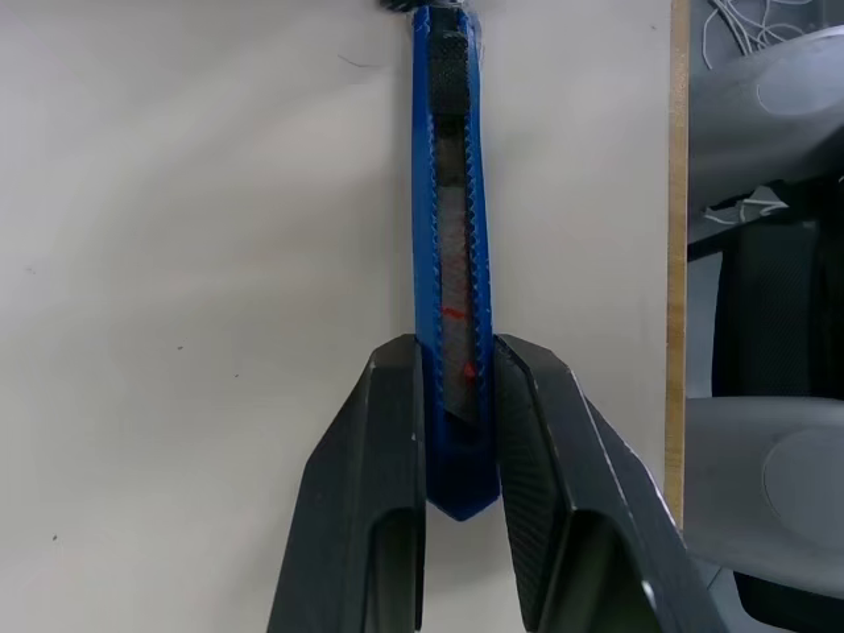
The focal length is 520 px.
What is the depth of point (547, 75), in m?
0.124
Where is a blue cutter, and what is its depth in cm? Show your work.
Pixel: (451, 251)
Edges: (415, 263), (488, 260)
Span in the image = sqrt((488 - 415)**2 + (263 - 260)**2) = 73 px
True span ~ 1.4 cm
Depth = focal length * true span / span in the image = 520 * 1.4 / 73 = 10.0 cm
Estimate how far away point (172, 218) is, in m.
0.102
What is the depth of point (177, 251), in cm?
10.2
